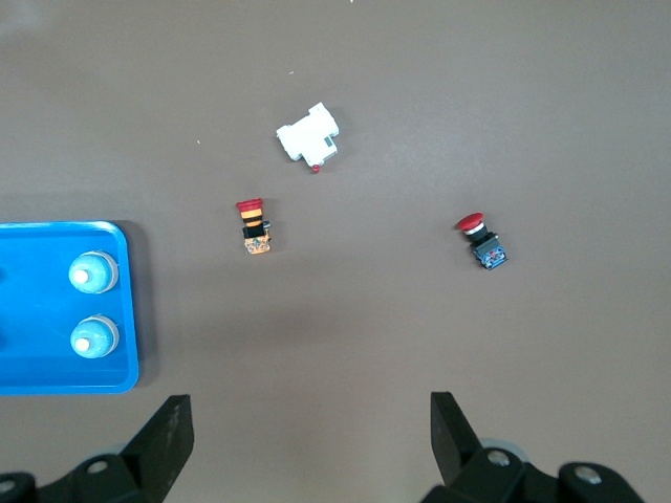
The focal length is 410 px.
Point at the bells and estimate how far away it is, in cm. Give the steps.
Location: (92, 274)
Opposite edges: (93, 250), (93, 293)
Apparent size = 293 − 250 = 43 px
True size ≈ 6.3 cm
Depth = focal length × true size ÷ apparent size = 410 × 6.3 ÷ 43 = 60.1 cm
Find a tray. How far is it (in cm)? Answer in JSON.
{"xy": [63, 384], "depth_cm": 62.3}
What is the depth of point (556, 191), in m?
0.58
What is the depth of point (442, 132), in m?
0.57
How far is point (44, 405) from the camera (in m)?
0.65
